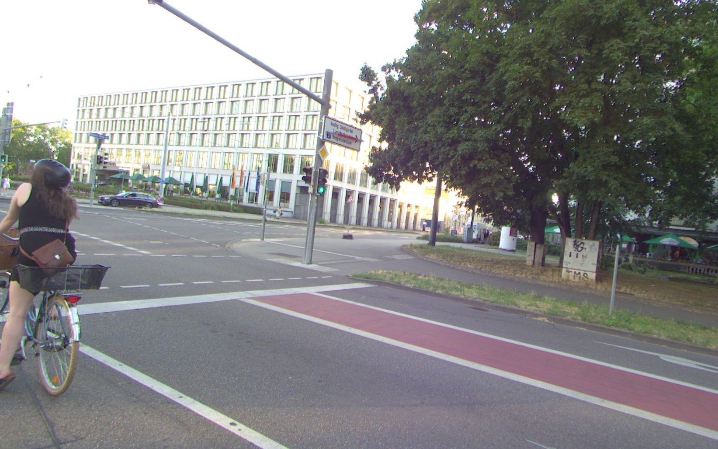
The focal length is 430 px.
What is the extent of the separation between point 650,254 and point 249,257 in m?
42.8

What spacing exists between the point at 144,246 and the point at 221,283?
6351mm

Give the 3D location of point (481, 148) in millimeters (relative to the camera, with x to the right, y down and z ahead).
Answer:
(3879, -2289, 13431)

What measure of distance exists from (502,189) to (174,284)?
10.1 metres

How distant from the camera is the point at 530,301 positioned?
35.7 feet

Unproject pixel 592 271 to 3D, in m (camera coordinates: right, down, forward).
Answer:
(8.39, 1.61, 14.98)

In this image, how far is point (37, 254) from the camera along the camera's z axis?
326 centimetres

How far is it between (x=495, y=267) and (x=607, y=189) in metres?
6.41

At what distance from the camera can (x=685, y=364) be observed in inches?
265

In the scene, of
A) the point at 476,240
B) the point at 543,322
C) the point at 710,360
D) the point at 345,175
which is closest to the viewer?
the point at 710,360

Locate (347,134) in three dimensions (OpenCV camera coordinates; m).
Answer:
(-0.40, -3.00, 15.08)

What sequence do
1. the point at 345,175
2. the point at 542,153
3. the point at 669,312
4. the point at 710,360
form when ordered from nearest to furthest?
1. the point at 710,360
2. the point at 669,312
3. the point at 542,153
4. the point at 345,175

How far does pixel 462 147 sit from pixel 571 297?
5586 mm

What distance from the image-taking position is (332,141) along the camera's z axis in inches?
573

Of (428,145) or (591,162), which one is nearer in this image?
(591,162)

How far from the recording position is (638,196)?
1242 cm

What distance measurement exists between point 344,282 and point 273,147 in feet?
219

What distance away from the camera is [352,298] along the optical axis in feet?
30.7

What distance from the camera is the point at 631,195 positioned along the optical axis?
39.6 ft

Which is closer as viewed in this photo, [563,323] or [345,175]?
[563,323]

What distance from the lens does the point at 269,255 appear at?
53.7 feet

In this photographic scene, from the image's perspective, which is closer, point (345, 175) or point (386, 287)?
point (386, 287)

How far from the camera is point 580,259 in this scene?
1523 cm
